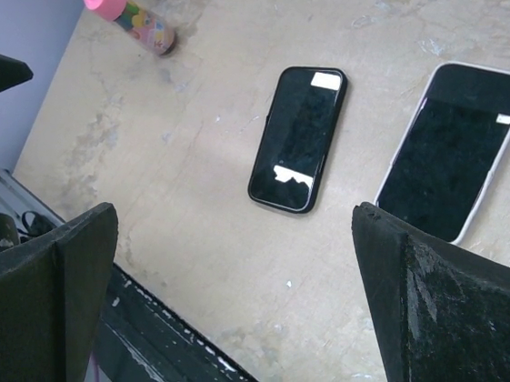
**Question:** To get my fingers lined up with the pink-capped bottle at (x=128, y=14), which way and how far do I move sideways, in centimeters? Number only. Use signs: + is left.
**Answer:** +13.5

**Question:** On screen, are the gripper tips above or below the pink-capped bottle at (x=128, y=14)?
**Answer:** below

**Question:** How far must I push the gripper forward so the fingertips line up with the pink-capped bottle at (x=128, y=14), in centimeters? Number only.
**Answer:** 37.3

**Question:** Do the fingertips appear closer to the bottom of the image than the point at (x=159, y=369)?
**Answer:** no

